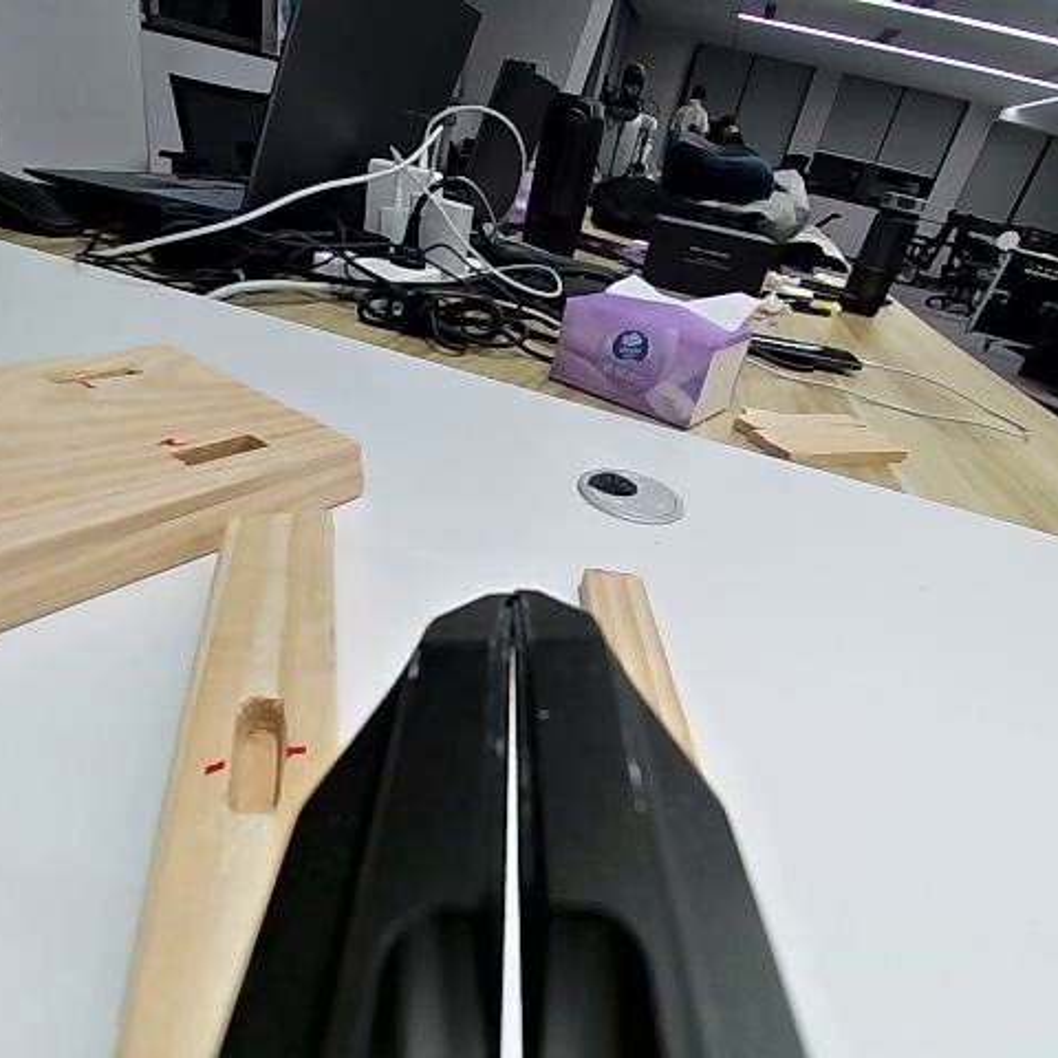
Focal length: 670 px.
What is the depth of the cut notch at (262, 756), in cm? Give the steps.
Real size ~ 1.2 cm
Opposite edges: (231, 752), (283, 759)
Apparent size = sqrt((283 - 231)**2 + (759 - 752)**2) = 52 px
Depth = focal length * real size / apparent size = 670 * 1.2 / 52 = 15.5 cm
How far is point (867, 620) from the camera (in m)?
0.298
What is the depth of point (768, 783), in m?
0.206
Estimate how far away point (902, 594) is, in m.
0.325
